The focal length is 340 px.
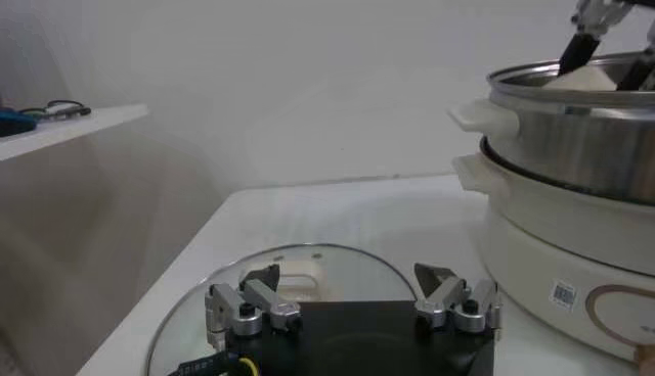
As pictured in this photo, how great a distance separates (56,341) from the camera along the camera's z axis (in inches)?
39.63

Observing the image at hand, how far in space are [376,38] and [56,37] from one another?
0.616 metres

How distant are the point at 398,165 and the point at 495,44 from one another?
10.83 inches

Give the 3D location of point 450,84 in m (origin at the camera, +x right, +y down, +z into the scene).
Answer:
(0.222, -0.198, 0.620)

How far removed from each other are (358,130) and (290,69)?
0.572 ft

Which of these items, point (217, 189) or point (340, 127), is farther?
point (217, 189)

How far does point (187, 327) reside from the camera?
369 mm

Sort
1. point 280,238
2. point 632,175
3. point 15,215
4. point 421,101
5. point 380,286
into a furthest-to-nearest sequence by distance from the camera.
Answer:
point 15,215 > point 421,101 > point 280,238 > point 380,286 > point 632,175

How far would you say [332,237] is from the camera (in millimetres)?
515

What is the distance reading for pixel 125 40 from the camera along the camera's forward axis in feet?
2.091

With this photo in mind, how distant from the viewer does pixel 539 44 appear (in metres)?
0.581

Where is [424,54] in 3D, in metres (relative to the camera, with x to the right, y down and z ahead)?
(0.168, -0.246, 0.603)

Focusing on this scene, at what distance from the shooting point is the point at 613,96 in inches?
8.36

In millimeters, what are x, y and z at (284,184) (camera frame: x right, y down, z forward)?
(-101, -15, 732)

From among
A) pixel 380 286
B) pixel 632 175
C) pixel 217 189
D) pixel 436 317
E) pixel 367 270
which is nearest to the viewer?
pixel 436 317

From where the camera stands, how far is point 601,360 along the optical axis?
0.278m

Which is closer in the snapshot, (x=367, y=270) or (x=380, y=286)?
(x=380, y=286)

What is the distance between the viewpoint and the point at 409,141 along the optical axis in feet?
2.200

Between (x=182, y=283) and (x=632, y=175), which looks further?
(x=182, y=283)

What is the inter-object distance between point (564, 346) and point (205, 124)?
2.202 ft

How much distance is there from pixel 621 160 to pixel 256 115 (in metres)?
0.585

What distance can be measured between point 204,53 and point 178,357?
53.0 cm

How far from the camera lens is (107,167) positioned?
74.9 centimetres
